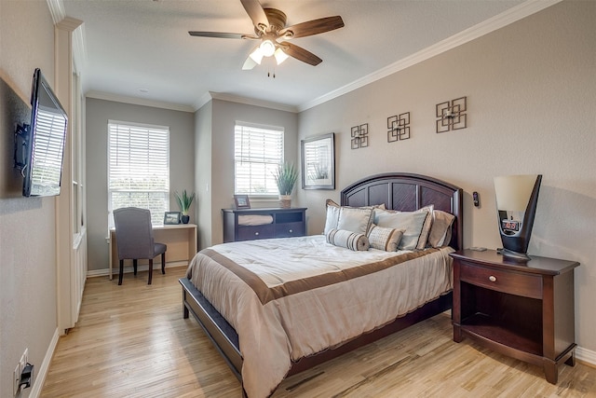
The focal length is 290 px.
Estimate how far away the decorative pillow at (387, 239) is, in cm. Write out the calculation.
Edges: (367, 235), (400, 241)
True span ≈ 31.4 cm
Span in the image = √((400 − 367)² + (241 − 235)²) = 34 px
Depth = focal length × true span / span in the image = 290 × 31.4 / 34 = 267.8 cm
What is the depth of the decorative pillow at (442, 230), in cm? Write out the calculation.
Edges: (443, 211), (436, 248)
True span ≈ 36.4 cm
Span in the image = √((443 − 436)² + (248 − 211)²) = 38 px
Depth = focal length × true span / span in the image = 290 × 36.4 / 38 = 277.8 cm
